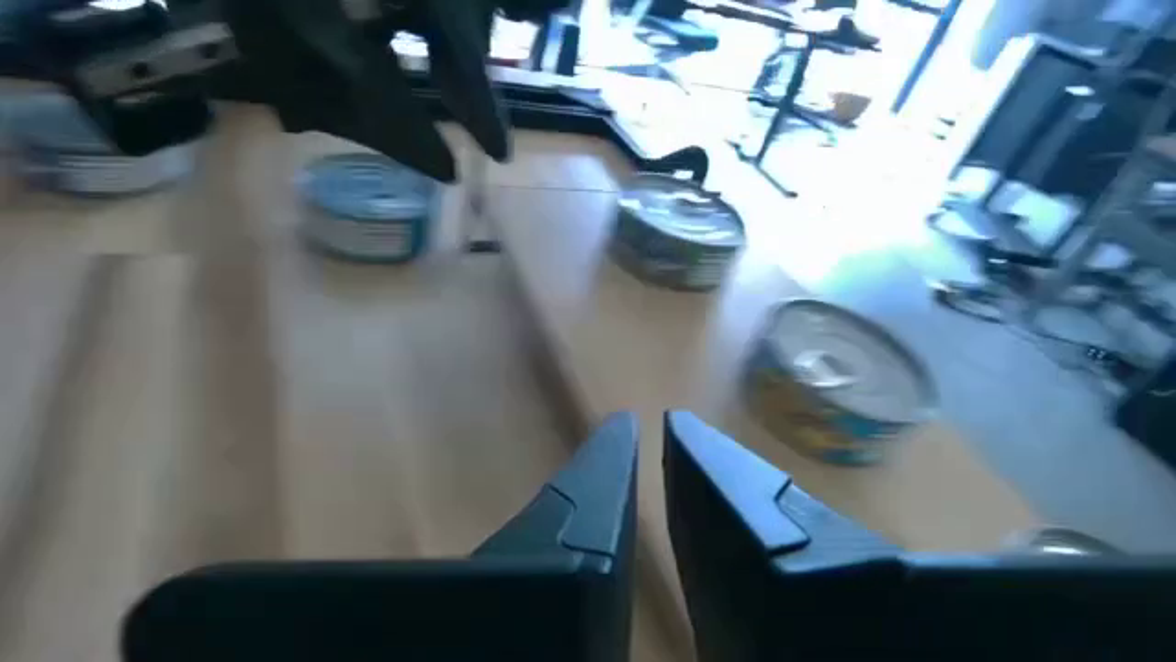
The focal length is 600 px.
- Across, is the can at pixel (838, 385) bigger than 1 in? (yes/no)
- yes
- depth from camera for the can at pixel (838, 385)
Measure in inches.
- 10.6 in or so.
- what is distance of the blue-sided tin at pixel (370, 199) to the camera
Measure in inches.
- Around 14.6 in.
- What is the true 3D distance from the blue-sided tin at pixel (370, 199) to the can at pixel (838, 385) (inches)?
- Around 11.4 in, point to point.
